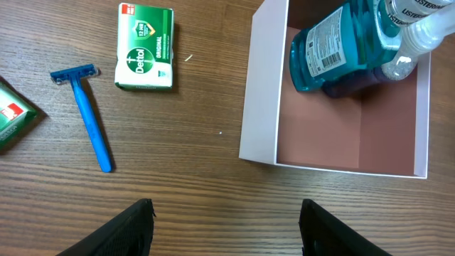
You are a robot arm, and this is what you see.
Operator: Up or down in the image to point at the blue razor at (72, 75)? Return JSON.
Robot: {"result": "up"}
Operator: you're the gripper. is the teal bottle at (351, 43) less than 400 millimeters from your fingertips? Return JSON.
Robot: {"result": true}
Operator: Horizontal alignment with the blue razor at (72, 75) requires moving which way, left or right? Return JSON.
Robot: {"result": "left"}
